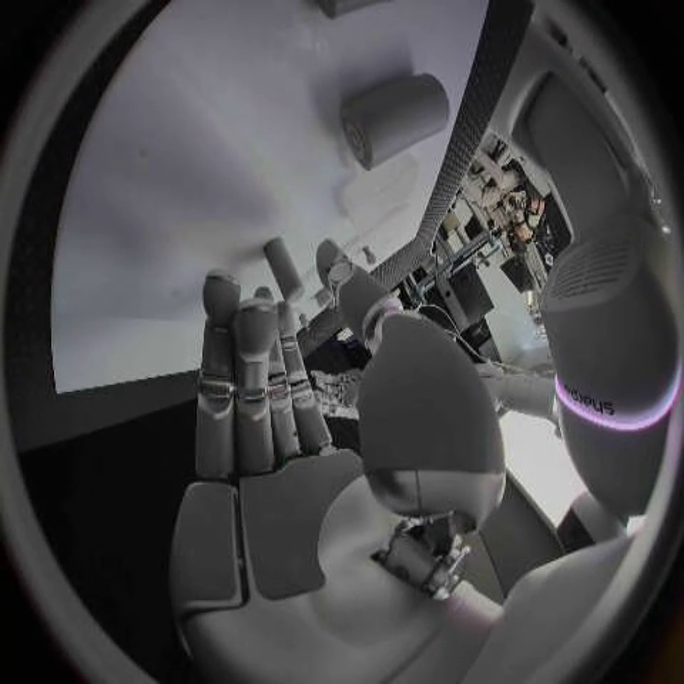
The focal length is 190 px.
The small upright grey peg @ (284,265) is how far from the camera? About 12.8 cm
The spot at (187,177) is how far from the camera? About 6.1 cm
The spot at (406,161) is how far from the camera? About 13.9 cm
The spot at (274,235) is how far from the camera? About 13.7 cm
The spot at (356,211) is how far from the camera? About 17.1 cm
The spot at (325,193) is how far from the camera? About 12.9 cm
